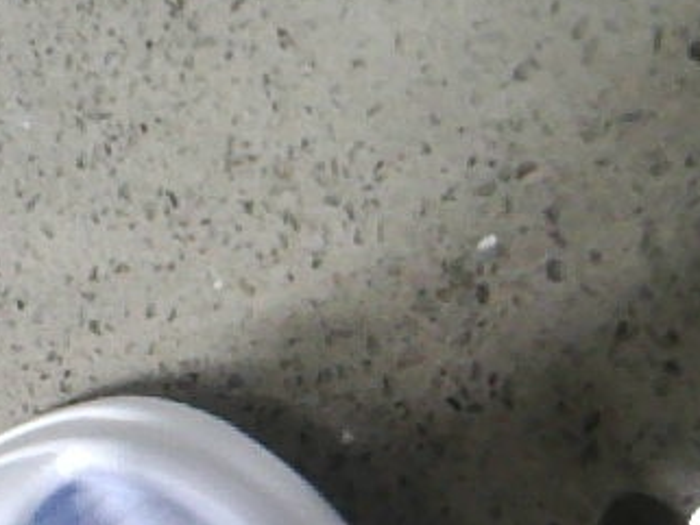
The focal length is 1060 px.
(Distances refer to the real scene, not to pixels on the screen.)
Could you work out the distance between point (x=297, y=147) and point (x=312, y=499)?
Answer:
around 61 mm
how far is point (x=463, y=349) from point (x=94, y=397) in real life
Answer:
around 69 mm
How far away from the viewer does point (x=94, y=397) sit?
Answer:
around 185 mm
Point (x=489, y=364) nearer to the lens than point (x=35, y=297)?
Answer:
yep
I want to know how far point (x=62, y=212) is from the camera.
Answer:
around 193 mm
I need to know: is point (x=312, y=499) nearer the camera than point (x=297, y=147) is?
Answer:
yep
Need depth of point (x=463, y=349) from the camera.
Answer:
around 155 mm
